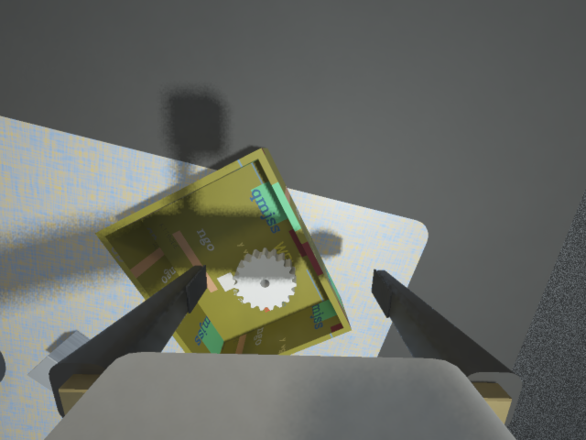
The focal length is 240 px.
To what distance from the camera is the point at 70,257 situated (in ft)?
0.71

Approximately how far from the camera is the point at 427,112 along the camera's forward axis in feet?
0.61

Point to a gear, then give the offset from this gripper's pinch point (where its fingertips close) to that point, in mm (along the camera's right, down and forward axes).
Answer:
(265, 270), offset (-21, 5, 45)

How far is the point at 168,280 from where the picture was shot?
203mm

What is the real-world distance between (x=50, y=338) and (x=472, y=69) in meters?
0.43

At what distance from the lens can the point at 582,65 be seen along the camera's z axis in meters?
0.18

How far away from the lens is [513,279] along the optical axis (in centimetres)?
22.7

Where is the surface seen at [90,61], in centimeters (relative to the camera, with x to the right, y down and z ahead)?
(-14.4, -11.2, 17.4)

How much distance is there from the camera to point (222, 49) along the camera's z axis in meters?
0.17

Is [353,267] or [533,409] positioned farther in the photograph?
[533,409]

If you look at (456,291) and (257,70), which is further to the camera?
(456,291)

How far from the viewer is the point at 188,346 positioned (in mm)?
191

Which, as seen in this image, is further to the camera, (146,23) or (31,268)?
(31,268)

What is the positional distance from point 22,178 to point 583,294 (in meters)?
2.13

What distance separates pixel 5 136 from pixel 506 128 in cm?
38.5

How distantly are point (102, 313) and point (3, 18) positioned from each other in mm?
234

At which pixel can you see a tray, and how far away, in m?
[222, 245], 0.210 m

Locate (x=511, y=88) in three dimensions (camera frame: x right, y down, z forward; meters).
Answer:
(0.162, -0.098, 0.182)

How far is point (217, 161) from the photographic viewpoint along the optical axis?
195 mm
